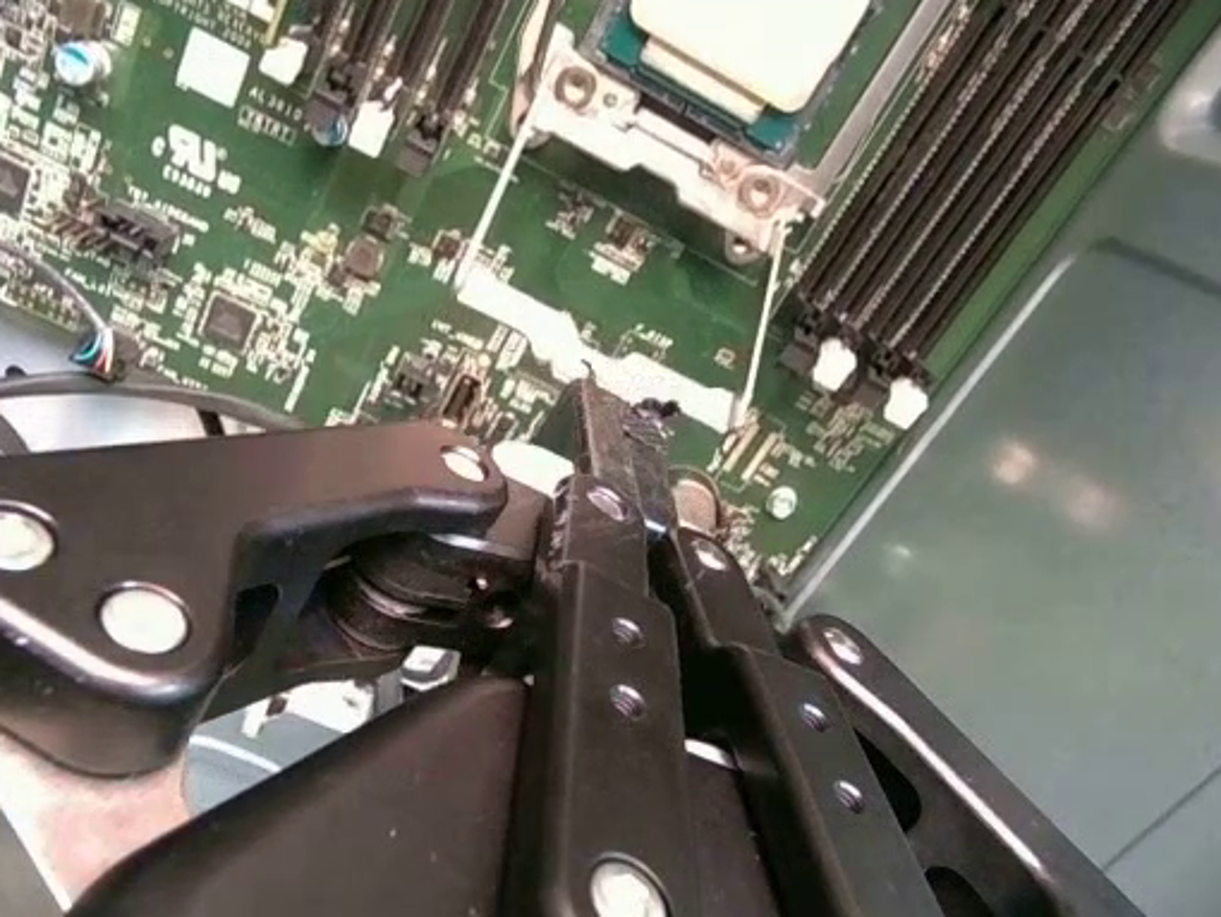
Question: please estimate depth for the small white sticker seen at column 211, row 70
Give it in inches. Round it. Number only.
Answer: 8

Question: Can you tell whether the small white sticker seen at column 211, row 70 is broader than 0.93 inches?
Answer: No.

